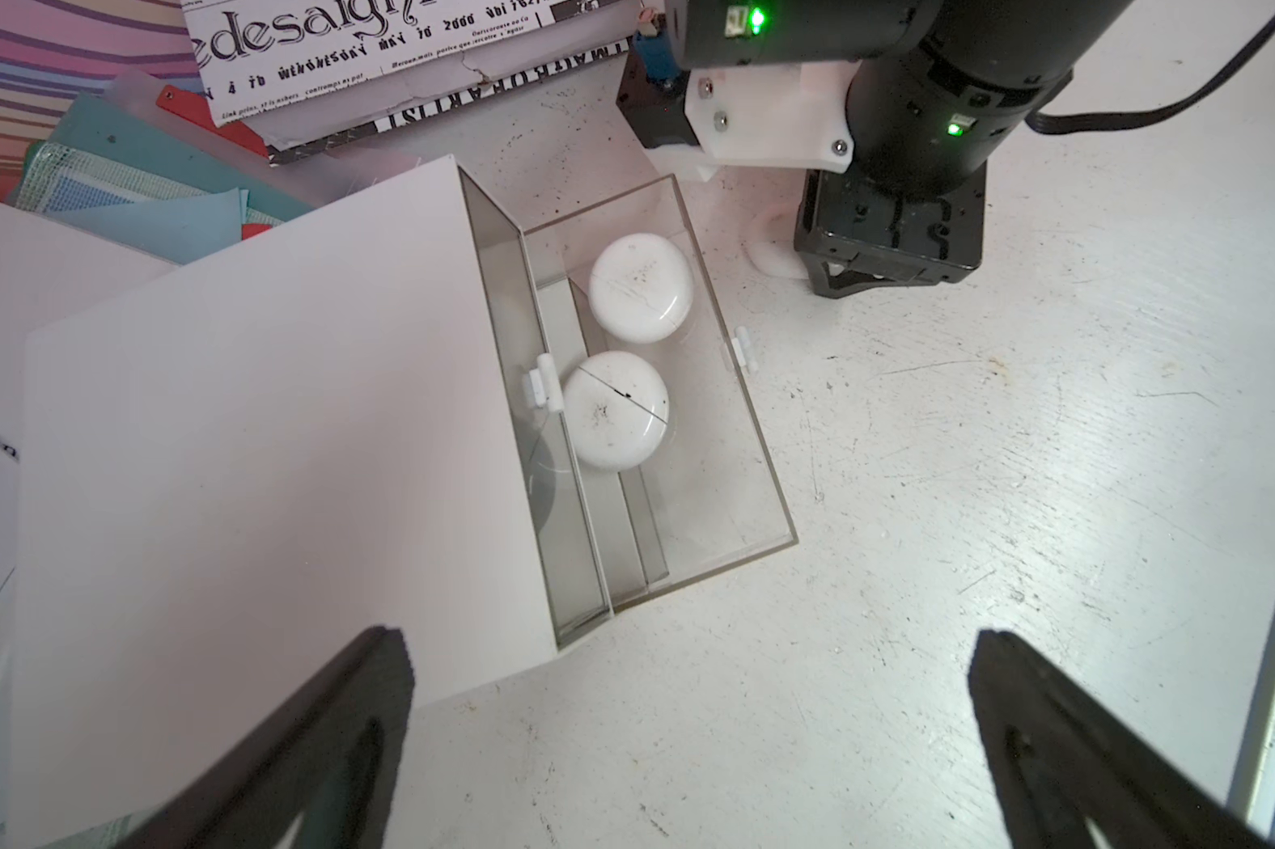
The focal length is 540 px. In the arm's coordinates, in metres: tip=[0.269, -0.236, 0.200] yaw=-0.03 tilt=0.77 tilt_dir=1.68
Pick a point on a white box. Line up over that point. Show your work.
White box: at (269, 449)
Going straight down, the gripper lands at: (765, 574)
Offset right in the picture ≈ -0.147 m
Offset up in the picture ≈ 0.044 m
Picture right, in the arm's axes = (cos(yaw), sin(yaw)) = (cos(-0.03), sin(-0.03)) = (1.000, -0.030)
Picture up, in the arm's axes = (-sin(yaw), cos(yaw)) = (0.030, 1.000)
Move = offset right * picture right + offset up * picture up = -0.147 * (1.000, -0.030) + 0.044 * (0.030, 1.000) = (-0.146, 0.048) m
New position = tip + move = (0.269, -0.236) + (-0.146, 0.048) = (0.123, -0.188) m
Length of the move = sqrt((-0.146)^2 + 0.048^2) = 0.154 m
Lined up already (within 0.02 m)? 0.154 >= 0.02, so no
